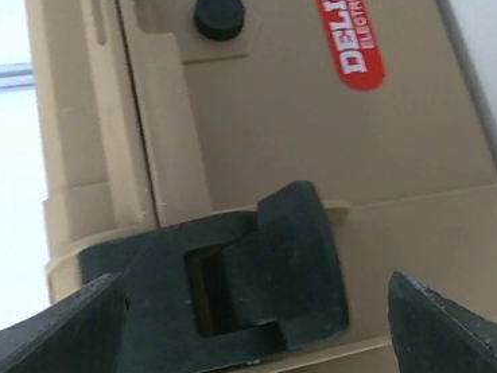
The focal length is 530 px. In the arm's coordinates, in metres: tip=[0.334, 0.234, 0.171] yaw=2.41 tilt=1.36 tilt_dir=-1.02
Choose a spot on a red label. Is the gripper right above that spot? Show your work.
Red label: at (346, 22)
Where the gripper would land: (321, 269)
Offset right in the picture ~ -0.146 m, after correcting for the viewing angle (in raw pixels, the point is right of the landing spot)
Offset up in the picture ~ 0.030 m
Picture right, in the arm's axes = (cos(yaw), sin(yaw)) = (cos(2.41), sin(2.41)) = (-0.744, 0.668)
Picture up, in the arm's axes = (-sin(yaw), cos(yaw)) = (-0.668, -0.744)
Move = offset right * picture right + offset up * picture up = -0.146 * (-0.744, 0.668) + 0.030 * (-0.668, -0.744) = (0.089, -0.120) m
Target = tip + move = (0.334, 0.234) + (0.089, -0.120) = (0.423, 0.114) m
Distance to move = sqrt(0.089**2 + (-0.120)**2) = 0.149 m
Lined up (within 0.02 m)? 0.149 >= 0.02, so no
